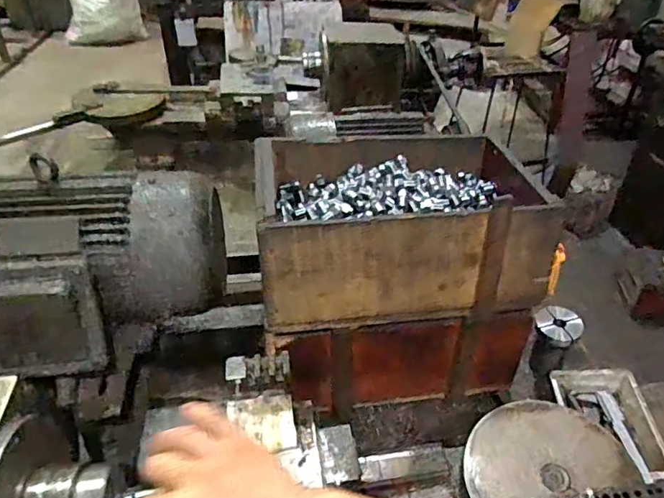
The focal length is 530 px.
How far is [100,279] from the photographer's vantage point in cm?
67.5

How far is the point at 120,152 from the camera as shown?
138.2 cm

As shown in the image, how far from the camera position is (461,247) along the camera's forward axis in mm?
608

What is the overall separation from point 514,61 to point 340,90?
5.181 ft

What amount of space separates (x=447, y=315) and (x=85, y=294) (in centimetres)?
41.7

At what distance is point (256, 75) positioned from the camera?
1.25 m

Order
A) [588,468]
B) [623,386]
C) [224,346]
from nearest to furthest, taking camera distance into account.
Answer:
[588,468] < [623,386] < [224,346]

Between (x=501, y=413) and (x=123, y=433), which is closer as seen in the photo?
(x=501, y=413)

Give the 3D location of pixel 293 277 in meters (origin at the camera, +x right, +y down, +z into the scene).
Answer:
(-0.040, 0.033, 0.606)

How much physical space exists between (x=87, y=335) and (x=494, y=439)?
46.5 cm

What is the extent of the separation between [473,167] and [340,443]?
0.46 m

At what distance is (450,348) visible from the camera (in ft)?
2.30

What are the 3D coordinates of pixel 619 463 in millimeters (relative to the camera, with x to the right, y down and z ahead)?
(312, 233, 535)

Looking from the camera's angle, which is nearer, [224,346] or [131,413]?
[131,413]

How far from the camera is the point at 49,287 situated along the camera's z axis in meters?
0.60

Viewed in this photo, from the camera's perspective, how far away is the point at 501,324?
2.247 feet

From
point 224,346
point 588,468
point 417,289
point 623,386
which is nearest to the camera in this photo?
point 588,468

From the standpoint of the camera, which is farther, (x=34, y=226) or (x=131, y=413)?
(x=131, y=413)

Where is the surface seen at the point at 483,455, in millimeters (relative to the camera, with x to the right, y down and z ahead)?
(162, 219, 543)

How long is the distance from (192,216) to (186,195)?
0.094 feet

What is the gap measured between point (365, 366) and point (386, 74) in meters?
0.77

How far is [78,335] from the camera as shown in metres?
0.63

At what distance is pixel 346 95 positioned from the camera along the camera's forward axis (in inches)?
50.01
